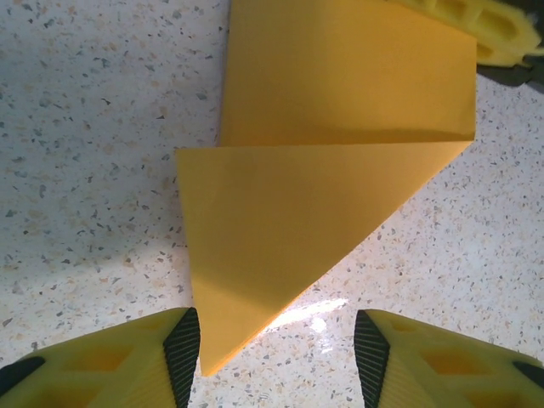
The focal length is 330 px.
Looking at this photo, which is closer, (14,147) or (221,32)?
(14,147)

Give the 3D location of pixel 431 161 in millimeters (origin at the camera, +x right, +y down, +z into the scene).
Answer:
(47, -13, 98)

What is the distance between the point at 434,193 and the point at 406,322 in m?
0.14

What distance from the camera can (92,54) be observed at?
13.1 cm

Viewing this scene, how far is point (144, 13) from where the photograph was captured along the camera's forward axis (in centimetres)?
13.6

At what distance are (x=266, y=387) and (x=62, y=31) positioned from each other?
7.19 inches

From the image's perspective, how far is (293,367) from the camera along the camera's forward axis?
17.1 cm

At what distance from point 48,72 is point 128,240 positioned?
7.2 centimetres

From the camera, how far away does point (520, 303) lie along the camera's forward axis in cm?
22.9

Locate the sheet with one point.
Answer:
(289, 230)

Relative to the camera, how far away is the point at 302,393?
0.17 metres

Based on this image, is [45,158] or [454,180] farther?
[454,180]

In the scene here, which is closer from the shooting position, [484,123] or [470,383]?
[470,383]

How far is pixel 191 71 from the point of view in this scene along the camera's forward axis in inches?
5.67

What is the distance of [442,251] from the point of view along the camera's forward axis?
0.20m

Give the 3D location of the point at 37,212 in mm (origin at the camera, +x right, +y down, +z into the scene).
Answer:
(-92, 4, 128)

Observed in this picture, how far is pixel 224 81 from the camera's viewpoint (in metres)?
0.15

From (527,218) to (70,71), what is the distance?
280mm
